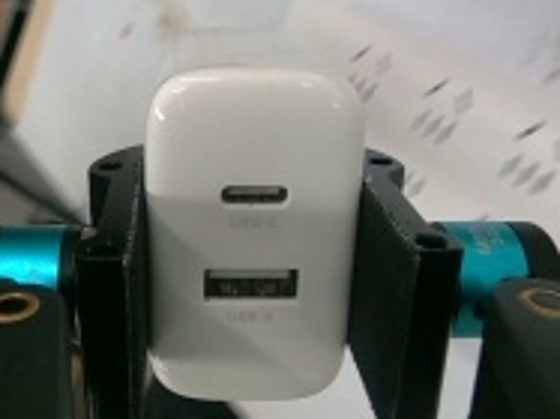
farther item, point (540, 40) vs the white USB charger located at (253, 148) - Point (540, 40).
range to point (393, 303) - 3.5 inches.
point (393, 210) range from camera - 3.6 inches.
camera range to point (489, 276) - 3.6 inches.
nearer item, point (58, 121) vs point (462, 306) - Point (462, 306).
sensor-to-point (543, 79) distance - 10.9 inches.
